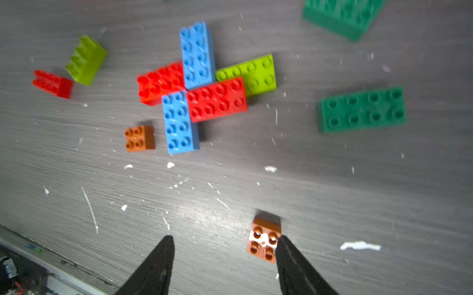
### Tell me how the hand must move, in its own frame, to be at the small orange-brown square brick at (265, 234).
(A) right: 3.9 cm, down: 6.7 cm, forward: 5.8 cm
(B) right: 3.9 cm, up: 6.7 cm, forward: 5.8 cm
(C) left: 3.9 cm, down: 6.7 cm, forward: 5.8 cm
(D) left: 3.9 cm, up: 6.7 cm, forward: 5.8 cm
A

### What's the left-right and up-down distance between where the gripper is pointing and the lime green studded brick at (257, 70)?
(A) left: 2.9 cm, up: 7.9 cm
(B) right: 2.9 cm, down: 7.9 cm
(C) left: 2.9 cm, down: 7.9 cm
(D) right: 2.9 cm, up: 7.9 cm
D

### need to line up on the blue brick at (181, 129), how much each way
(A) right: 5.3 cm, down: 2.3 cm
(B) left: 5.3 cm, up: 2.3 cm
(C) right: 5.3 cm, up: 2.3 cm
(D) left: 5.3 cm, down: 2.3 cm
B

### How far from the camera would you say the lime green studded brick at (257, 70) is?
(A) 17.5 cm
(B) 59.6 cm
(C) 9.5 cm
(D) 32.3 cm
A

